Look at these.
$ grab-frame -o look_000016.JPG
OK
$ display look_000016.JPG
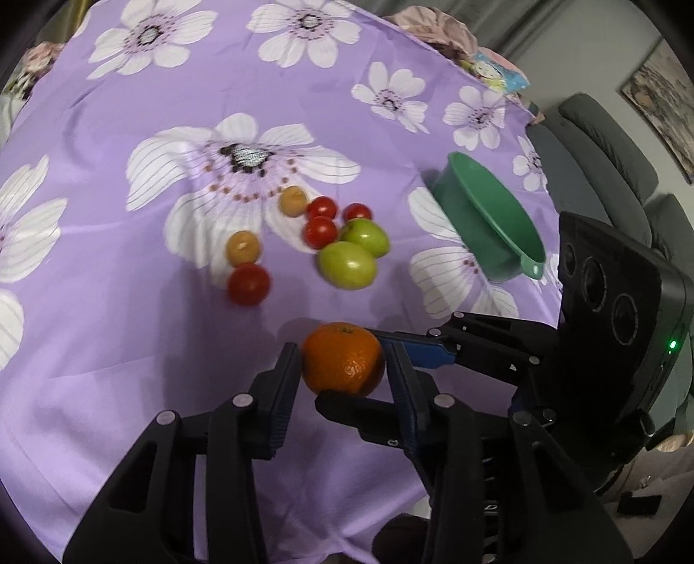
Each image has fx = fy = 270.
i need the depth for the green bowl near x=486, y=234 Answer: 26.8 centimetres
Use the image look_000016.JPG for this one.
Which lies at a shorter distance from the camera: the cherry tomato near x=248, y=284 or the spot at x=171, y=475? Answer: The spot at x=171, y=475
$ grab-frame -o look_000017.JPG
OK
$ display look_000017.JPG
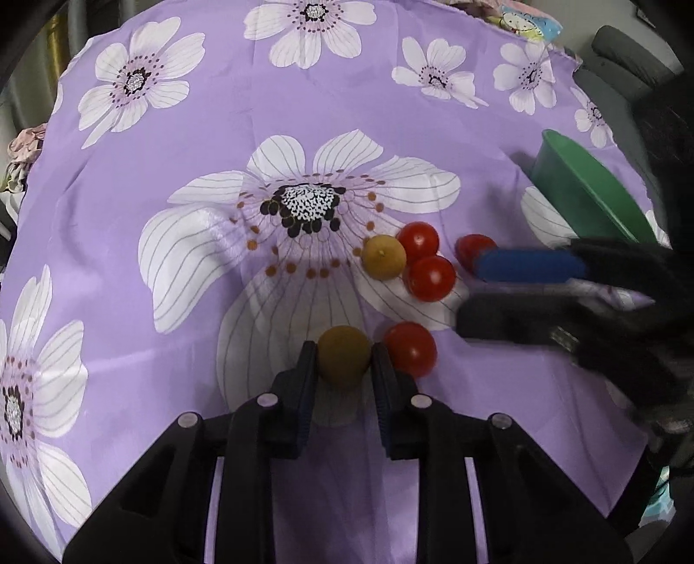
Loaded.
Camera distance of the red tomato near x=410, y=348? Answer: 11.8 centimetres
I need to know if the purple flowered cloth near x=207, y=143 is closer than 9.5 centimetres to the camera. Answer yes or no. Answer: No
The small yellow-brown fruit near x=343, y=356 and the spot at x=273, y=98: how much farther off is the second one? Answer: 17.2 centimetres
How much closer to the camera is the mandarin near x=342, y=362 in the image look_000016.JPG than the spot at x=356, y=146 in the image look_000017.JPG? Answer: 11.4 centimetres
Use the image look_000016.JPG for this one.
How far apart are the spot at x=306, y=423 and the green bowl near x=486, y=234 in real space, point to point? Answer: 26.0 centimetres
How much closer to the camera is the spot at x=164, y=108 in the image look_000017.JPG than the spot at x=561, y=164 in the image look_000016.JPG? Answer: 40.6 centimetres
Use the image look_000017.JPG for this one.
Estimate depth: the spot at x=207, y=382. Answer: 9.9 centimetres
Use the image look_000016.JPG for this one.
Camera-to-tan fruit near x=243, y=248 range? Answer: 17.0 centimetres
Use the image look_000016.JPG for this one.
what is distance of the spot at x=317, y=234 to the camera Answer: 21.1 centimetres
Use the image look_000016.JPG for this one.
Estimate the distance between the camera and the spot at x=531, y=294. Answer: 39.9 centimetres
